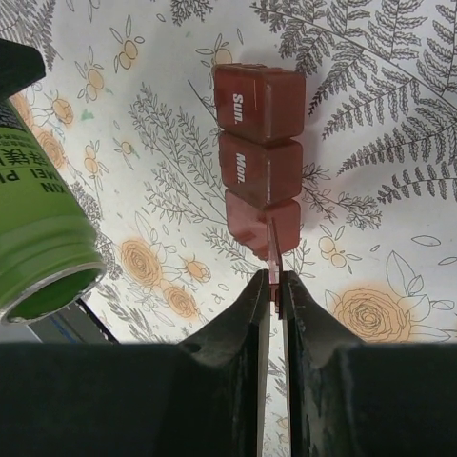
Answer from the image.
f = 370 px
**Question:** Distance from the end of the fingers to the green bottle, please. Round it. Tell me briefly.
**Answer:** The green bottle lies roughly 0.09 meters from the fingertips.

